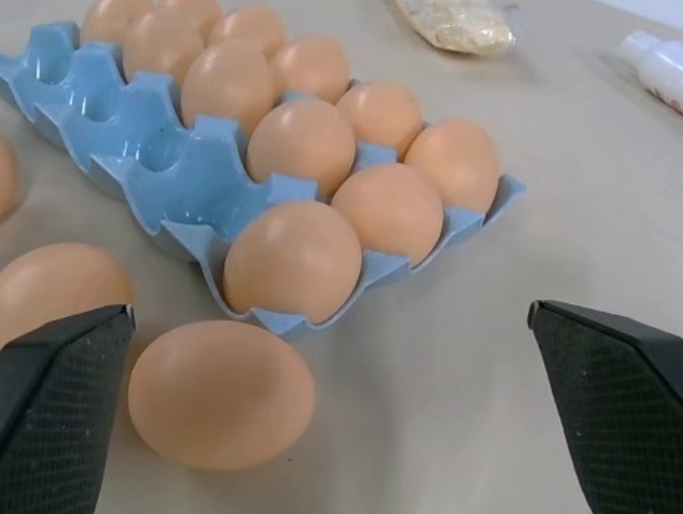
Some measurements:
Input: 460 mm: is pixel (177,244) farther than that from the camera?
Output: nope
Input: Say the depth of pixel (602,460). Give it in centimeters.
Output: 8.2 cm
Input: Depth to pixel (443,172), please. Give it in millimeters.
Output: 247 mm
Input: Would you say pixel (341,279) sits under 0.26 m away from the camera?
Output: yep
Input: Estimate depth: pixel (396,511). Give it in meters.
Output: 0.155 m
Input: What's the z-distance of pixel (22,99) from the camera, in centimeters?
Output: 24.8 cm
